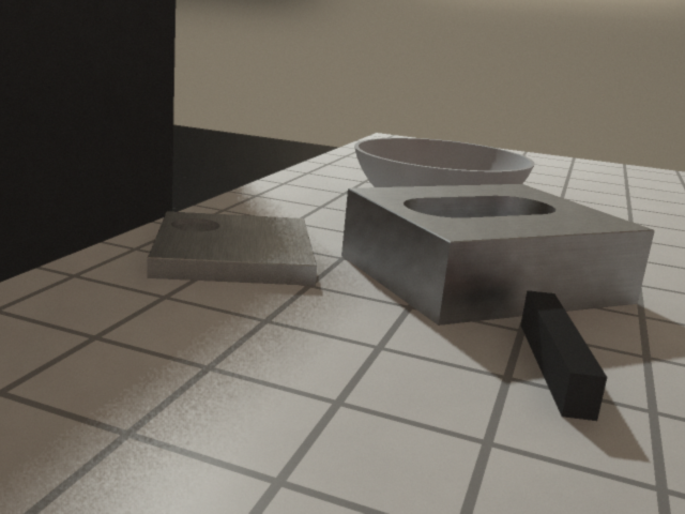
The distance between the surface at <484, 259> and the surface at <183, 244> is 0.157 m.
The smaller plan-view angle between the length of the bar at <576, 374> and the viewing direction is 2 degrees.
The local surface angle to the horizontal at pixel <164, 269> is 90 degrees.
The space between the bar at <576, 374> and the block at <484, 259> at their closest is 0.009 m.
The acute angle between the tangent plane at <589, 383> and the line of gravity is 0 degrees.
